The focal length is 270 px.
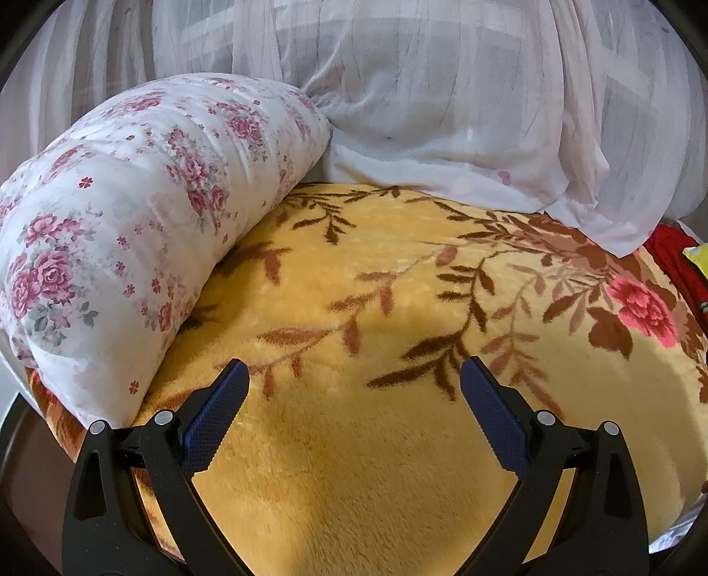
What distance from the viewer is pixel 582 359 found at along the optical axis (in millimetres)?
215

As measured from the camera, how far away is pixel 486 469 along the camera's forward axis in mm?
131

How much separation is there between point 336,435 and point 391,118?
1.842 ft

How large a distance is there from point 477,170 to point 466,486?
55.9cm

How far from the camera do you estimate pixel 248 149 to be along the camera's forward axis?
26.5 centimetres

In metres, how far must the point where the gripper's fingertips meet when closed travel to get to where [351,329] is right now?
0.123

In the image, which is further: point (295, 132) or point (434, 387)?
point (295, 132)

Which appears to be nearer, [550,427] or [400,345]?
[550,427]

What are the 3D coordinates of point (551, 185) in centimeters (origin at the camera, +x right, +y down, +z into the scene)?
(41.6, -21.9, 44.1)

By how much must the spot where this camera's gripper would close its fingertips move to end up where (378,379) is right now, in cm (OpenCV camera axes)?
(1.7, 3.7, 7.4)

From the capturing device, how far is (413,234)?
40.3 cm

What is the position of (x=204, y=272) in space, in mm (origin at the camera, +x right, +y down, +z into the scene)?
(-151, -15, 241)

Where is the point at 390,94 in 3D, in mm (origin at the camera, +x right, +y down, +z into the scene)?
(71, -395, 452)

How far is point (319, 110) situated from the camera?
52.0 centimetres

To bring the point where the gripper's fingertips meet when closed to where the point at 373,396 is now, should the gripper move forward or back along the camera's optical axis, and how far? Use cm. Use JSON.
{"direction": "forward", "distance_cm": 5.8}

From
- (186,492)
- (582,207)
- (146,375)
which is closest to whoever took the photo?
(186,492)

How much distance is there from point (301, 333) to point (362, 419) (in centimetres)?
10.3

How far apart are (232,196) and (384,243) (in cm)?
21.2

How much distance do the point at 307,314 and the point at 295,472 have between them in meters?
0.160

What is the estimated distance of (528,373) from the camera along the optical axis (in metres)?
0.208

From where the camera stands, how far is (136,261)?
0.137m

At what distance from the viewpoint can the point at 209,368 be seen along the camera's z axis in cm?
19.3

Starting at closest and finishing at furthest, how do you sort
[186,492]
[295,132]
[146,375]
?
[186,492], [146,375], [295,132]

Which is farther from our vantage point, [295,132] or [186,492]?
[295,132]

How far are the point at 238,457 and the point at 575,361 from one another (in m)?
0.319

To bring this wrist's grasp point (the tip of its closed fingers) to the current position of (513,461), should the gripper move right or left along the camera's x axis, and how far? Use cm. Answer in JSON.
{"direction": "right", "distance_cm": 4.8}

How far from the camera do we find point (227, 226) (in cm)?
26.5
